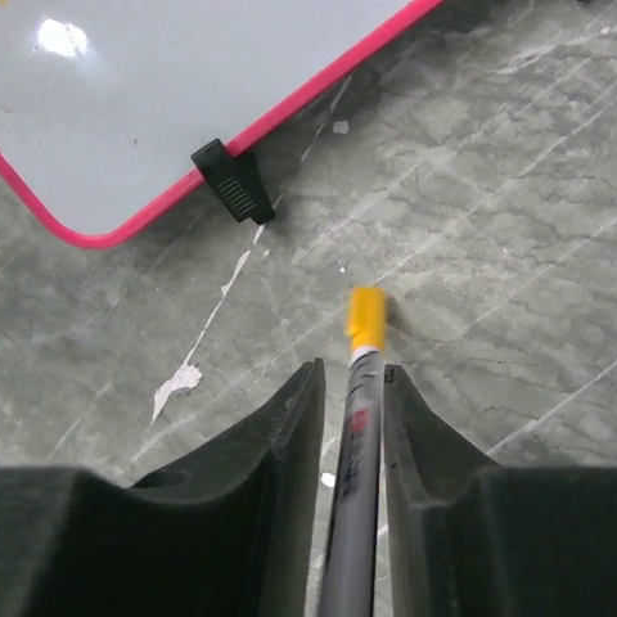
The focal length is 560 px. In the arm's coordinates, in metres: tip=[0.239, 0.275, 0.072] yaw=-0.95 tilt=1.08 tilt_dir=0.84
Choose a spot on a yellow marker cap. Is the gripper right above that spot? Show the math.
Yellow marker cap: at (365, 324)
Spot straight below the gripper: (377, 378)
Offset right in the image ≈ -0.015 m
Offset up in the image ≈ 0.020 m
Image right, in the arm's axes = (cos(yaw), sin(yaw)) = (cos(-0.95), sin(-0.95)) = (0.582, -0.813)
Image up, in the arm's axes = (-sin(yaw), cos(yaw)) = (0.813, 0.582)
Move = offset right × image right + offset up × image up = -0.015 × (0.582, -0.813) + 0.020 × (0.813, 0.582) = (0.008, 0.024) m
New position = tip + move = (0.239, 0.275) + (0.008, 0.024) = (0.247, 0.299) m
Length of the move = √(0.008² + 0.024²) = 0.025 m
Lined up (within 0.02 m)? 0.025 ≥ 0.02, so no
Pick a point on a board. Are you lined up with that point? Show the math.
Board: at (89, 89)
Spot straight below the gripper: (377, 378)
Offset right in the image ≈ -0.113 m
Offset up in the image ≈ 0.110 m
Image right, in the arm's axes = (cos(yaw), sin(yaw)) = (cos(-0.95), sin(-0.95)) = (0.582, -0.813)
Image up, in the arm's axes = (-sin(yaw), cos(yaw)) = (0.813, 0.582)
Move = offset right × image right + offset up × image up = -0.113 × (0.582, -0.813) + 0.110 × (0.813, 0.582) = (0.024, 0.156) m
New position = tip + move = (0.239, 0.275) + (0.024, 0.156) = (0.263, 0.431) m
Length of the move = √(0.024² + 0.156²) = 0.158 m
Lined up (within 0.02 m)? 0.158 ≥ 0.02, so no
